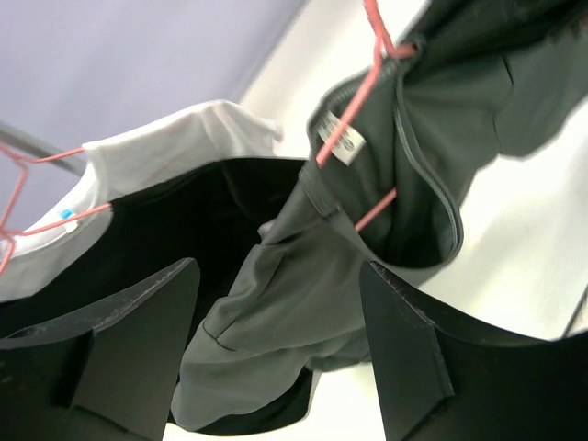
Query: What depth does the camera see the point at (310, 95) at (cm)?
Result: 73
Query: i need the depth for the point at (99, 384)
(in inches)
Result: 3
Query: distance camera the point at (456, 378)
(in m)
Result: 0.07
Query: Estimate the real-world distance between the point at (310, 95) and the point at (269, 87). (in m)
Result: 0.11
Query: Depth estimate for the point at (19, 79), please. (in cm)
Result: 50
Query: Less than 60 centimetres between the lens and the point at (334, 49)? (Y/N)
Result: N.
